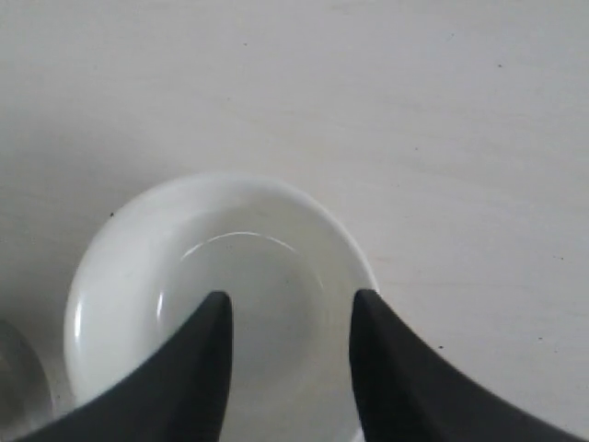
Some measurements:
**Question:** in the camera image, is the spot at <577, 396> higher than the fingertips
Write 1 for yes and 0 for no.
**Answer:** 0

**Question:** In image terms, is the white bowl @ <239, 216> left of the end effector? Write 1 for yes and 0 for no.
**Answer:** 1

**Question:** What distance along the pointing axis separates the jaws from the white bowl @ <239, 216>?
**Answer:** ~3.4 inches

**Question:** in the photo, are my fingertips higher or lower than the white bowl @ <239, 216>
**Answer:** lower

